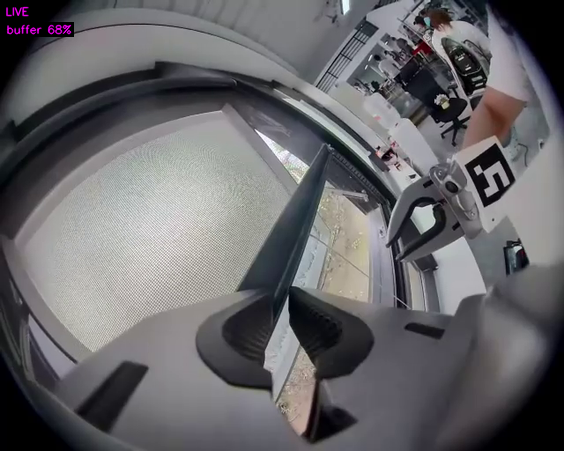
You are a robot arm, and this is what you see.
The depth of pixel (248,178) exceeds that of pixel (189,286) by 20.6 cm.
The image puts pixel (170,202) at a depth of 25.6 cm.
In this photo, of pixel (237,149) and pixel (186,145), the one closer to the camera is pixel (186,145).
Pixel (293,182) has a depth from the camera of 56.5 cm.
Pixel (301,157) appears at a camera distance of 50.7 cm.
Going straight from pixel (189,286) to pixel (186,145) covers 37.7 cm.
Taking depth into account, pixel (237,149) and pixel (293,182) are 26.4 cm apart.
